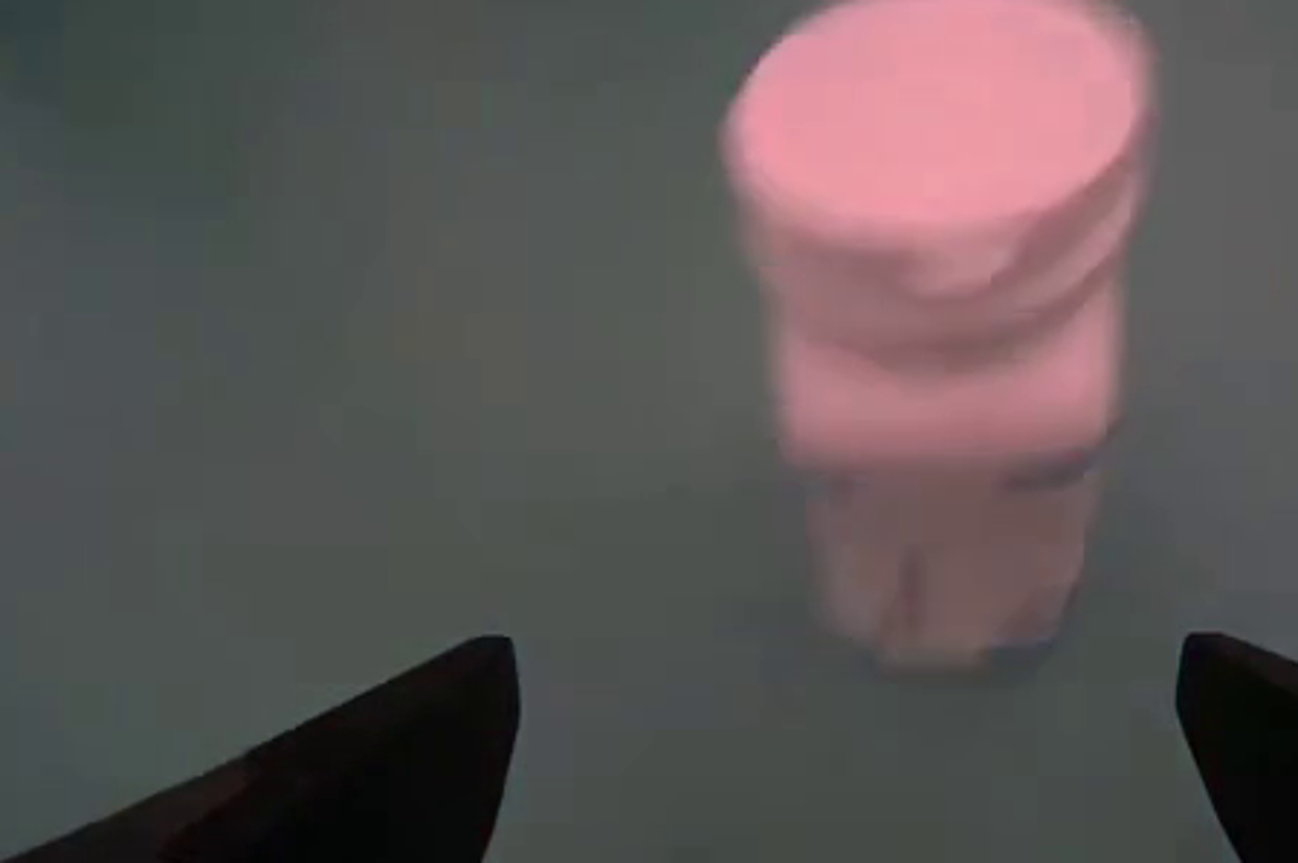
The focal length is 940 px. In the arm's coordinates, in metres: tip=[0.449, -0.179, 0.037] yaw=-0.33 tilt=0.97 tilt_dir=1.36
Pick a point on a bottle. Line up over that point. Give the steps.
Bottle: at (948, 308)
Going straight down, the gripper lands at: (879, 787)
Error right in the image ≈ 0.014 m
Error up in the image ≈ 0.022 m
Image right, in the arm's axes = (cos(yaw), sin(yaw)) = (cos(-0.33), sin(-0.33)) = (0.946, -0.324)
Image up, in the arm's axes = (-sin(yaw), cos(yaw)) = (0.324, 0.946)
Move = error right × image right + error up × image up = 0.014 × (0.946, -0.324) + 0.022 × (0.324, 0.946) = (0.020, 0.016) m
Target = tip + move = (0.449, -0.179) + (0.020, 0.016) = (0.469, -0.163) m
Length of the move = √(0.020² + 0.016²) = 0.026 m
Lined up before the move (within 0.02 m)? 0.026 ≥ 0.02, so no
